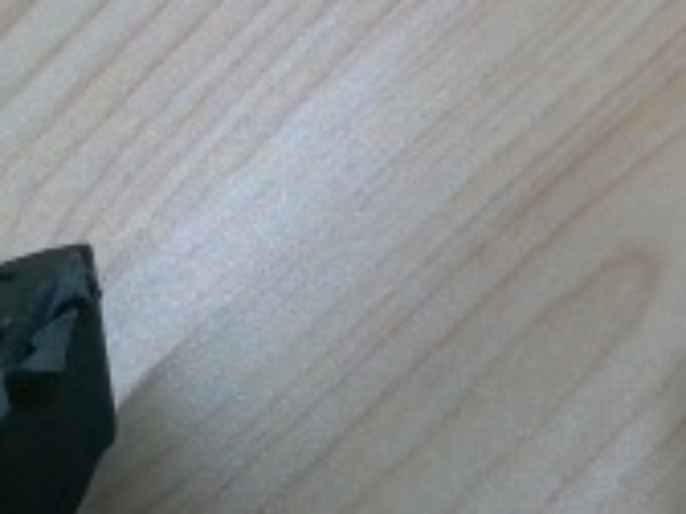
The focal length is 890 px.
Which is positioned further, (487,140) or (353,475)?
(487,140)

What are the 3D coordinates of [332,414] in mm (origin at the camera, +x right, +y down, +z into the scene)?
(-1, 18, 101)

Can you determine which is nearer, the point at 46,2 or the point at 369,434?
the point at 369,434

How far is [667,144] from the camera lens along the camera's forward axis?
117mm

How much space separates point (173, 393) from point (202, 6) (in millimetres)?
59

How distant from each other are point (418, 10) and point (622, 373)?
0.197ft

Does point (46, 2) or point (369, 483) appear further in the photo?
point (46, 2)

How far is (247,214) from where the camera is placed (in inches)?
4.49

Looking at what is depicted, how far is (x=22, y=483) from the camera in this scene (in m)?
0.07

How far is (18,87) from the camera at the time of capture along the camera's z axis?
0.411ft

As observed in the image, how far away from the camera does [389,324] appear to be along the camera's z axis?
4.17 inches

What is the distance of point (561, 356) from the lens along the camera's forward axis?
0.10 m

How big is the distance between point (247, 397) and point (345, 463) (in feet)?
0.04

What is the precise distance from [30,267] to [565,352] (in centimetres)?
5.9

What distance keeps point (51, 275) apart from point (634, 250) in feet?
0.23

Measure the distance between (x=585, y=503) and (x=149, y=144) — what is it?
7.1cm

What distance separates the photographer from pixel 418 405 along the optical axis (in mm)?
101

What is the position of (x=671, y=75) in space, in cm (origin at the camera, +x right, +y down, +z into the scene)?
(4.6, -2.5, 12.2)

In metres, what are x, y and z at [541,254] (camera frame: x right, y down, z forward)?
(0.025, 0.000, 0.110)

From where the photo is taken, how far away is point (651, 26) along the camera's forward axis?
0.13 m

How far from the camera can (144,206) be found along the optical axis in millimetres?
115
